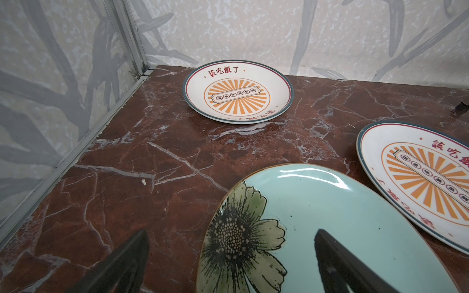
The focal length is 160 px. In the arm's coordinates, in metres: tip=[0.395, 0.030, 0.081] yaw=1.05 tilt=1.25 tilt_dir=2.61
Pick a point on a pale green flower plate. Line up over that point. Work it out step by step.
Pale green flower plate: at (258, 254)
Where the gripper would land: (231, 262)
Error right in the image ≈ 0.023 m
Error up in the image ≈ 0.006 m
Image right, in the arm's axes = (cos(yaw), sin(yaw)) = (cos(1.05), sin(1.05)) = (0.498, 0.867)
Image up, in the arm's axes = (-sin(yaw), cos(yaw)) = (-0.867, 0.498)
Move = error right × image right + error up × image up = 0.023 × (0.498, 0.867) + 0.006 × (-0.867, 0.498) = (0.006, 0.023) m
New position = tip + move = (0.395, 0.030) + (0.006, 0.023) = (0.401, 0.053) m
Distance to move = √(0.006² + 0.023²) = 0.024 m
Lined up already (within 0.02 m)? 0.024 ≥ 0.02, so no
